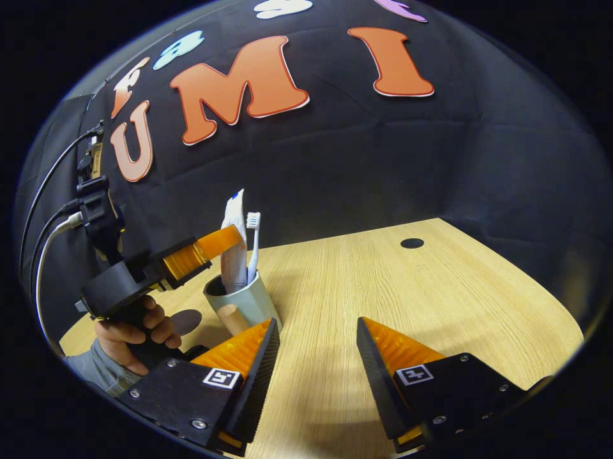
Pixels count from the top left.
The depth of the spot at (249, 176) is 53 cm.
The pale grey cup at (249, 301) is at a depth of 22 cm.
The spot at (438, 187) appears at a camera distance of 48 cm.
